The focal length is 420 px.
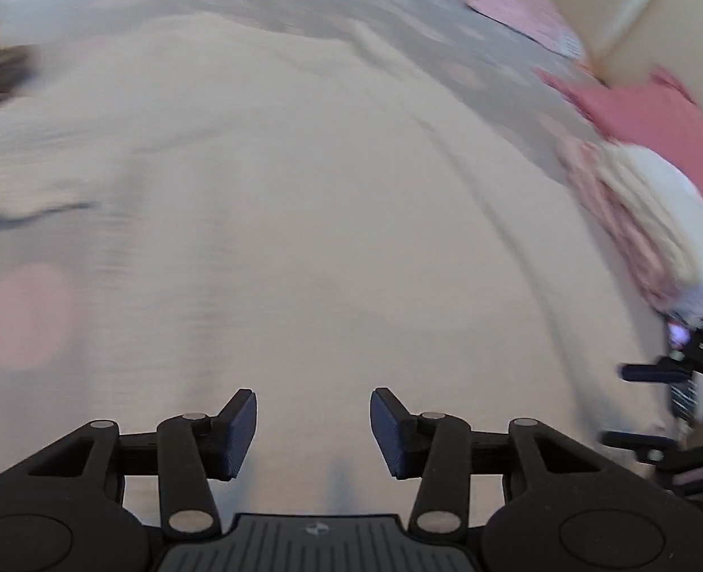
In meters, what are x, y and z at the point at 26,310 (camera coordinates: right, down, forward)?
(-0.198, 0.013, 0.203)

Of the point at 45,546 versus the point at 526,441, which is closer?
the point at 45,546

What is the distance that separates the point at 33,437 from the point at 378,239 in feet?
0.913

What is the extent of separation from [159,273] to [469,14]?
3.084ft

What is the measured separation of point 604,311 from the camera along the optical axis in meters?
0.407

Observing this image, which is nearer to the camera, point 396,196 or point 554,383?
point 554,383

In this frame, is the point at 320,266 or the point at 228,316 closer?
the point at 228,316

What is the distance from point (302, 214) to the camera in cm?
31.5

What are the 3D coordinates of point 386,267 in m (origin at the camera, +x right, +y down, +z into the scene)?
(0.027, -0.014, 0.319)

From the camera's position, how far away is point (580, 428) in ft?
1.017

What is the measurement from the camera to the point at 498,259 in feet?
1.231

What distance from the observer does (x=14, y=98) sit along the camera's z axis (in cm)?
26.9

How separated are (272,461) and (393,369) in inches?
3.93

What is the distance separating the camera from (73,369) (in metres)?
0.200

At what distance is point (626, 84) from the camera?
925 mm

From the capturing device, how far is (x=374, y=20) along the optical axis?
58.5 cm

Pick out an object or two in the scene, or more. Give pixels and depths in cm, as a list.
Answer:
- white crinkled cotton garment (314, 215): 31.9 cm

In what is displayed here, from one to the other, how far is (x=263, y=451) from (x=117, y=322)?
115mm
